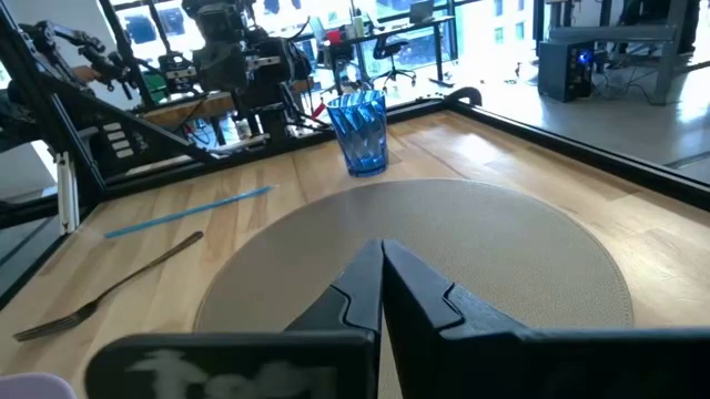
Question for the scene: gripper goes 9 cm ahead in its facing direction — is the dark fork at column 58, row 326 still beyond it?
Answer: Yes
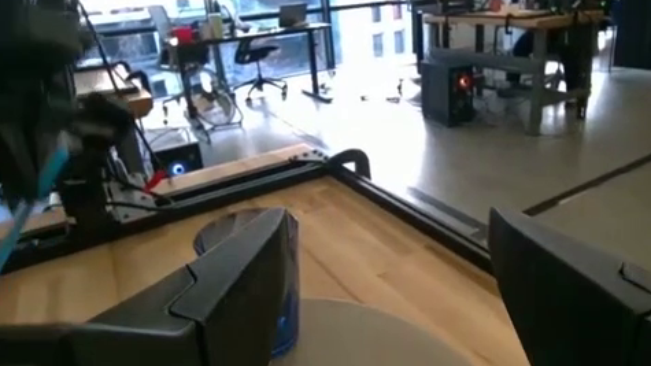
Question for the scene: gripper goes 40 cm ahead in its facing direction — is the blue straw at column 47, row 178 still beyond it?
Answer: No
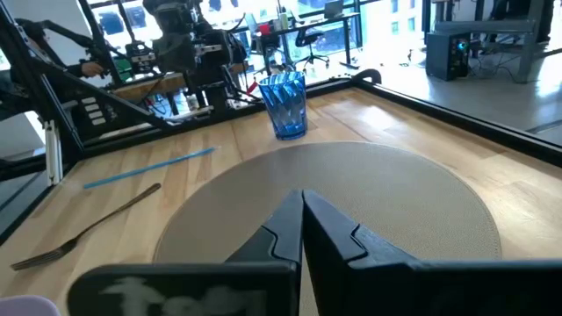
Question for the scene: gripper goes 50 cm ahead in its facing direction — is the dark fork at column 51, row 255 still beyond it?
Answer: No
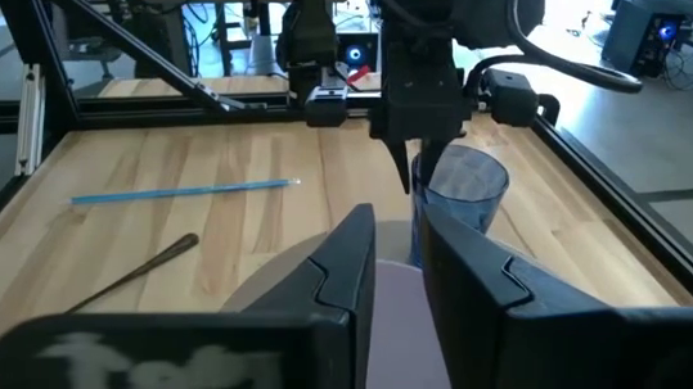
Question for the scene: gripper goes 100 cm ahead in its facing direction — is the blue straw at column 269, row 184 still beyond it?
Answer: No
